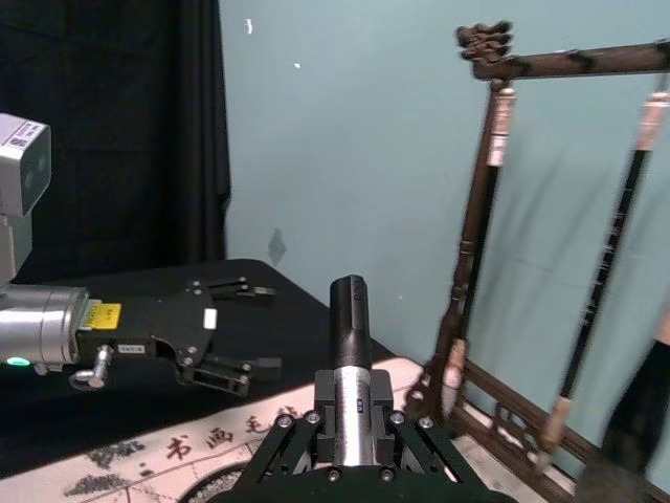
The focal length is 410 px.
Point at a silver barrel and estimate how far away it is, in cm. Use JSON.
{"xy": [40, 316], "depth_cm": 28.1}
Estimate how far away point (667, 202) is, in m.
0.30
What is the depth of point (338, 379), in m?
0.16
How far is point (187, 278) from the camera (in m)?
0.75
